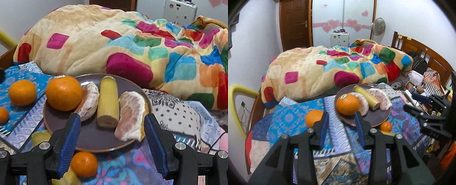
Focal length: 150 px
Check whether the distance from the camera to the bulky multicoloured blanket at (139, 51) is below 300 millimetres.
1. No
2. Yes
1.

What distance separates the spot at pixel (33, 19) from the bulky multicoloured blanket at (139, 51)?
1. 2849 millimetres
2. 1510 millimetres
2.

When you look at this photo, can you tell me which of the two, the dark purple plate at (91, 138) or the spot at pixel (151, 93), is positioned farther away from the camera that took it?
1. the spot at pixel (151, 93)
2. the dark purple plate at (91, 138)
1.

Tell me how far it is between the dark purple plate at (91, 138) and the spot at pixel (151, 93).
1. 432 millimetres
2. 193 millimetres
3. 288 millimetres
2.

